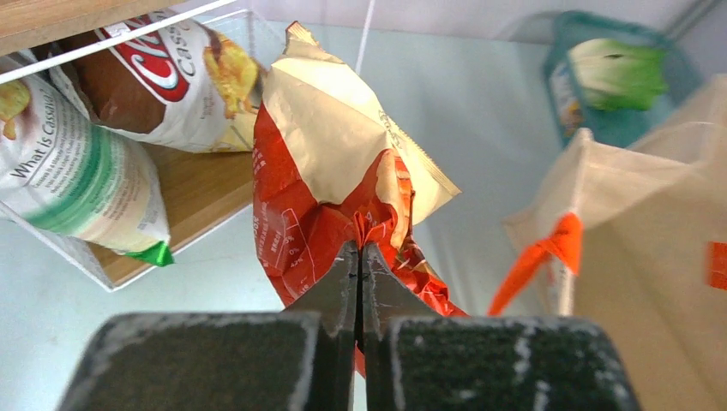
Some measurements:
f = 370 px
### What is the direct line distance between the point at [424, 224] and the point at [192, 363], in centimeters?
About 43.3 cm, straight-line.

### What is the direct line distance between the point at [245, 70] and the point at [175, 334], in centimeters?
About 43.6 cm, straight-line.

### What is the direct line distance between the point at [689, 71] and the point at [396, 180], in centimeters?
About 72.1 cm, straight-line.

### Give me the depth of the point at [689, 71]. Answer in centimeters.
About 60.5 cm from the camera.

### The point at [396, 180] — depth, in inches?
Estimated at 6.1 in.

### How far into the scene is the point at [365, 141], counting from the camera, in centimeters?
Its depth is about 17.6 cm.

